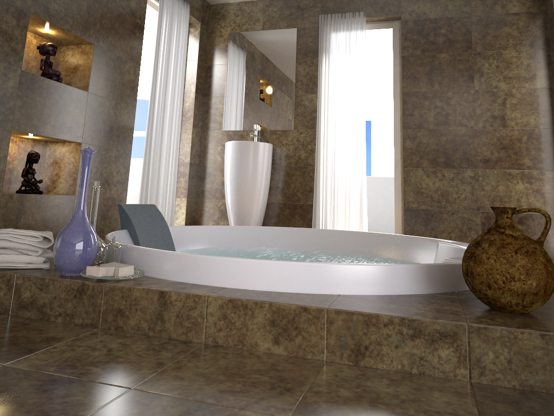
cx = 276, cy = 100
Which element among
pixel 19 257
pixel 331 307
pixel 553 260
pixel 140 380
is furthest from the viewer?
pixel 553 260

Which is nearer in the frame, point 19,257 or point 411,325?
point 411,325

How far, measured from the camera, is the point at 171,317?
4.28 ft

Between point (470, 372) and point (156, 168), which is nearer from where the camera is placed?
point (470, 372)

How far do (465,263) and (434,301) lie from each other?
147mm

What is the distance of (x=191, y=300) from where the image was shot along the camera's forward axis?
1.30m

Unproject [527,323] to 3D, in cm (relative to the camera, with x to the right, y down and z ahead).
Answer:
(60, 53, 112)

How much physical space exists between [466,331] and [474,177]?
10.7 feet

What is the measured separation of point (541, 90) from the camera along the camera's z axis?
13.4 ft

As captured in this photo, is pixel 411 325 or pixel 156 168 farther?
pixel 156 168

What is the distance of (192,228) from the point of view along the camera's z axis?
2.82 m

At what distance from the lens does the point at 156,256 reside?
1536mm

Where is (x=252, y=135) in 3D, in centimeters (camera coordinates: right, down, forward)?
(-24, 34, 460)

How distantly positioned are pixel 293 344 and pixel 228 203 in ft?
10.5

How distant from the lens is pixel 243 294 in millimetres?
1307

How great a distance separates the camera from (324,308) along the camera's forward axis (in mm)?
1192

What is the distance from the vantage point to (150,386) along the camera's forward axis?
965 mm

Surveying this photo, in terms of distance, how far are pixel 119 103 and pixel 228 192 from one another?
133cm

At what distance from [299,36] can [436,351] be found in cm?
397

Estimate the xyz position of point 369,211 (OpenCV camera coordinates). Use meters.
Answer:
(1.34, 1.61, 6.77)

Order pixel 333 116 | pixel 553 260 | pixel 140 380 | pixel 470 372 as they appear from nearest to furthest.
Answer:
pixel 140 380
pixel 470 372
pixel 553 260
pixel 333 116

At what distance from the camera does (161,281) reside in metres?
1.45

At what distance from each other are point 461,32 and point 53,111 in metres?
3.52
